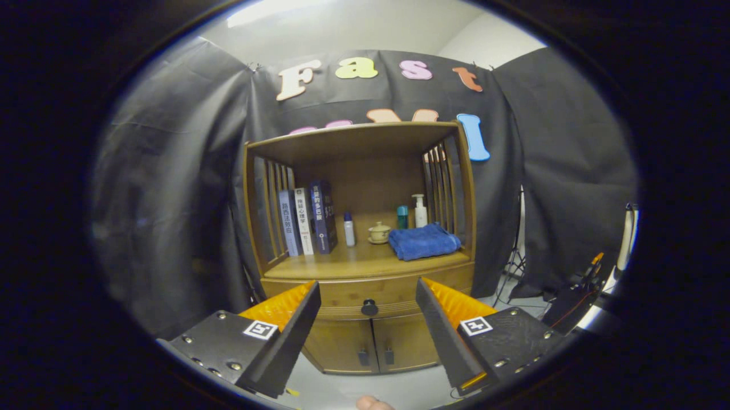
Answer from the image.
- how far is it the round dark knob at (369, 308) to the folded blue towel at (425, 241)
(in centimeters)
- Around 24 centimeters.
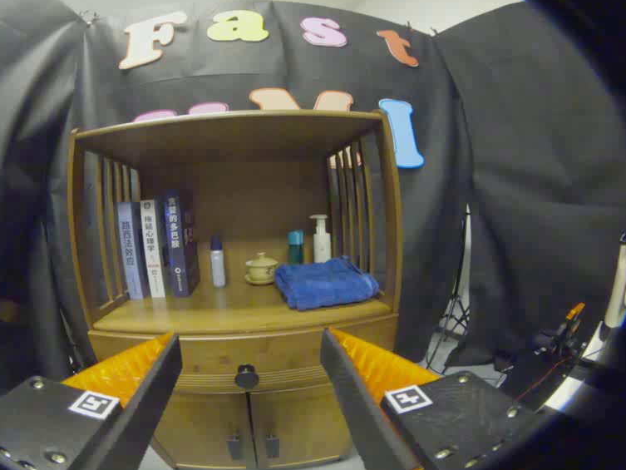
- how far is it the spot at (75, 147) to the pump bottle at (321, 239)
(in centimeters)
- Around 60 centimeters.
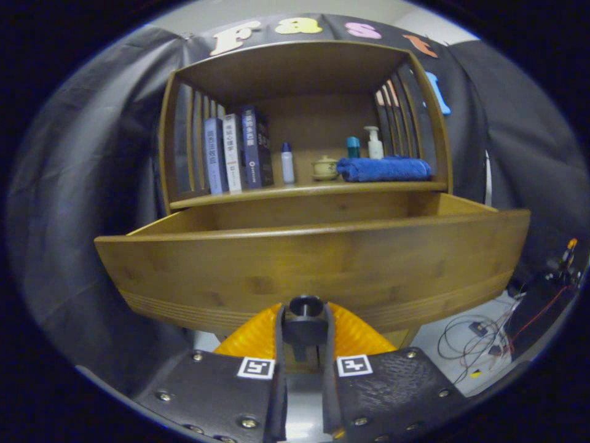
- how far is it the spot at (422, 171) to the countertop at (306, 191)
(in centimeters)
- Around 24 centimeters.
